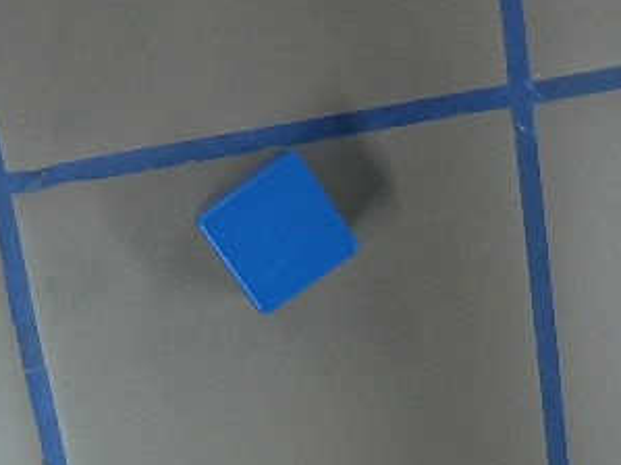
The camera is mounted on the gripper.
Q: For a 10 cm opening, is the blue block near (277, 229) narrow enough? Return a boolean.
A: true
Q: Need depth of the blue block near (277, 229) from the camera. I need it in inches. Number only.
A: 15.4
